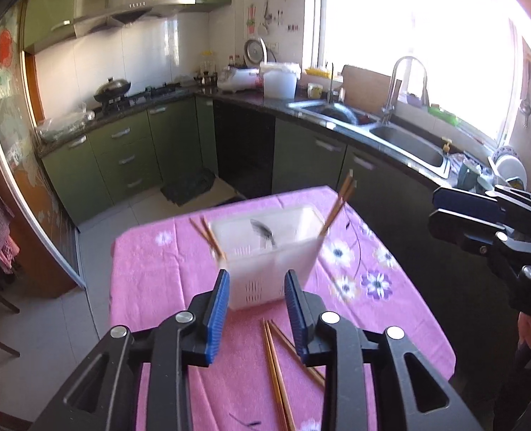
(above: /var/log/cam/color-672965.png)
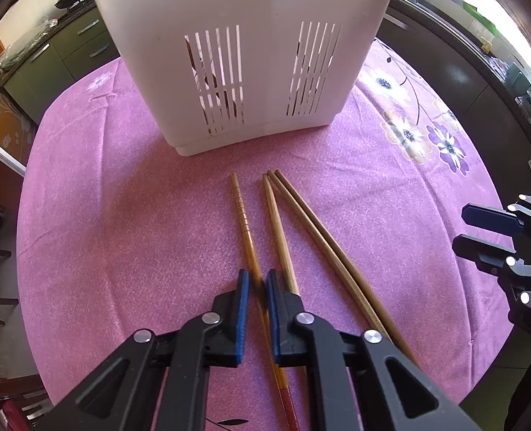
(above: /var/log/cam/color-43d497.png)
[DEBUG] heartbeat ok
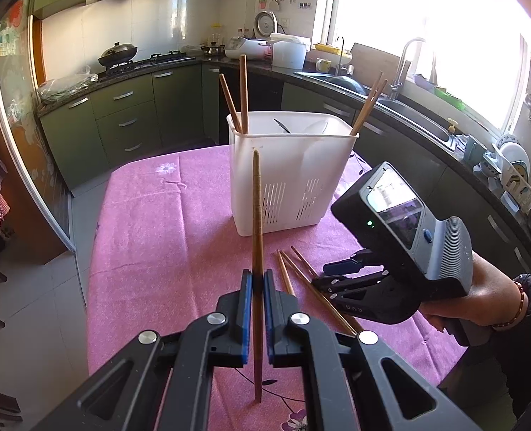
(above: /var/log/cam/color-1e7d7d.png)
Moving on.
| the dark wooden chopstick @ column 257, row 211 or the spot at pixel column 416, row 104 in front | dark wooden chopstick @ column 257, row 211 |
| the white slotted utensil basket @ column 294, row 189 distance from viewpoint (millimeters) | 260 |
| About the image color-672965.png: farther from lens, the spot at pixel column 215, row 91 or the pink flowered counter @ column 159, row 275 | spot at pixel column 215, row 91 |
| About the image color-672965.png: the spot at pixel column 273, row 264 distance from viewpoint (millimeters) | 265 |
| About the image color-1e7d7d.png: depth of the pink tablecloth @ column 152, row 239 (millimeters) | 284 |
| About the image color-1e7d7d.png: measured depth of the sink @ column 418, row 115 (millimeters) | 845 |
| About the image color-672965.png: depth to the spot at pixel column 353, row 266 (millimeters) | 412 |
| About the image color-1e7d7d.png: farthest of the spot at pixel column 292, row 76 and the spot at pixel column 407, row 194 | spot at pixel column 292, row 76 |
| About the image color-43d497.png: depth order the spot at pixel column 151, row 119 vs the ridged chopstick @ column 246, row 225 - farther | spot at pixel column 151, row 119 |
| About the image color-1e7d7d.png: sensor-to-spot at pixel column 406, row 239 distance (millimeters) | 125 |
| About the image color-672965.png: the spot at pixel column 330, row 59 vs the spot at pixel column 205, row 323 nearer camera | spot at pixel column 205, row 323 |
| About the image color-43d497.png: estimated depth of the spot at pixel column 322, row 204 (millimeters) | 145 |
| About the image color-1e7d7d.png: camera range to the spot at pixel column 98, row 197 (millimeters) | 1288 |
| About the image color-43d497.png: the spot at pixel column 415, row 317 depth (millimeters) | 122 |
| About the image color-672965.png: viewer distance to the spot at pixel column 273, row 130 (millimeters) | 1051 |
